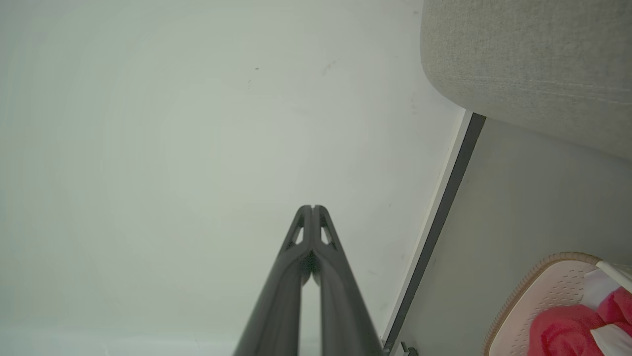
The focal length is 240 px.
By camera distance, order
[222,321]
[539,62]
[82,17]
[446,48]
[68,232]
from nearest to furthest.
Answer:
[539,62]
[446,48]
[82,17]
[68,232]
[222,321]

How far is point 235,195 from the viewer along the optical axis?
27.08 inches

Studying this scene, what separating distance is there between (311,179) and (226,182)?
0.775 ft

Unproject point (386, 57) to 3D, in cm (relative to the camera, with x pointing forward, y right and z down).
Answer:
(54.0, 16.5, -31.7)

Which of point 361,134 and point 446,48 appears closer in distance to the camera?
point 446,48

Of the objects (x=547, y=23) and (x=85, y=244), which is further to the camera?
(x=85, y=244)

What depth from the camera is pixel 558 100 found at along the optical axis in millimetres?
165

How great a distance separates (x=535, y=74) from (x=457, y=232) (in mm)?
634

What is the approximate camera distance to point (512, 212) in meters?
0.536

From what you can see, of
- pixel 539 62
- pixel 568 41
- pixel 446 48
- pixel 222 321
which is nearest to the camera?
pixel 568 41

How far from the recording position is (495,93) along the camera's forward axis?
22.6 centimetres

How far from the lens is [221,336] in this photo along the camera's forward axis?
38.95 inches

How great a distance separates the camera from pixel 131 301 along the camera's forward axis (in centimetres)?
86.5

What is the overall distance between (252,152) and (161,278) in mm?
570

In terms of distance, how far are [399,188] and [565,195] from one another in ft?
1.159

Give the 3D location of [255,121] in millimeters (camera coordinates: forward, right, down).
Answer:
(594, -145, -186)

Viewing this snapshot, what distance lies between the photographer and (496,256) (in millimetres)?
571

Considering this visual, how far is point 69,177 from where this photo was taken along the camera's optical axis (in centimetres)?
62.7

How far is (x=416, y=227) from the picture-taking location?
0.770m

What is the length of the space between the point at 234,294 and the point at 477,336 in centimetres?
76.7

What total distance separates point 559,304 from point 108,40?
983 mm

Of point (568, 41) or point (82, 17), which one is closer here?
point (568, 41)

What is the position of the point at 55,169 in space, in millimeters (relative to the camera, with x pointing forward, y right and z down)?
(614, -689, -73)
